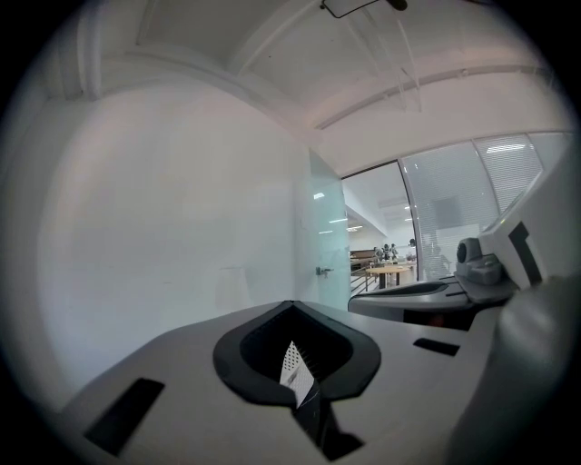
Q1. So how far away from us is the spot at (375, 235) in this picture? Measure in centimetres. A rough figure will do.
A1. about 333 cm

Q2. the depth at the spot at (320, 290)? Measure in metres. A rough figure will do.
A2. about 1.25 m

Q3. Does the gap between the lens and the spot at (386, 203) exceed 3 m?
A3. no

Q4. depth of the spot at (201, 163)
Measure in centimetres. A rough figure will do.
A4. about 72 cm

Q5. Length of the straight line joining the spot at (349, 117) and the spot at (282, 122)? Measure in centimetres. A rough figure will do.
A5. about 133 cm

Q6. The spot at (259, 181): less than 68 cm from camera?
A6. no

